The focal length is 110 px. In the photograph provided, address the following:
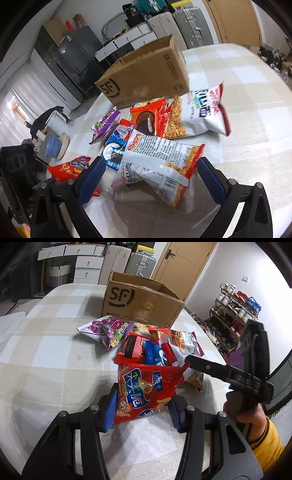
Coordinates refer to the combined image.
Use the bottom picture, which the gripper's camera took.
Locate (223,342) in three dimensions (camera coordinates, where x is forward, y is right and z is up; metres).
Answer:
(1.263, 1.118, 0.207)

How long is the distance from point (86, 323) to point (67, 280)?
1535mm

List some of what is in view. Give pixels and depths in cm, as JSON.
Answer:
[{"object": "crinkly red foil crisp bag", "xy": [146, 388], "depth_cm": 9.9}]

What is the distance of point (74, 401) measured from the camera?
0.419ft

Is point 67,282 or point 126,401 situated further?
point 67,282

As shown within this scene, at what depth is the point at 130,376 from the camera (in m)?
0.103

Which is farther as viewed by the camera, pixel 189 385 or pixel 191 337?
pixel 191 337

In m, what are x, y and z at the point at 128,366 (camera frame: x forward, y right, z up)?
(0.107, -0.014, -0.008)

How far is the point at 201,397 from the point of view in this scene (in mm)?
208

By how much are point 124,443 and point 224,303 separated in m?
1.769

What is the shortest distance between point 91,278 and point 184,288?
6.048 feet

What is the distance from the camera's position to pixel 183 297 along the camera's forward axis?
2150 mm

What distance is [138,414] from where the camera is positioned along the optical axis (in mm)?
99

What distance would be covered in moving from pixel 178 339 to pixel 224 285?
5.712 ft

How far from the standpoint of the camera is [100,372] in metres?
0.174

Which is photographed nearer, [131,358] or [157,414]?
[157,414]

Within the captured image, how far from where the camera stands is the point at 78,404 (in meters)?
0.128

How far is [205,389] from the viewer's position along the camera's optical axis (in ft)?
0.748
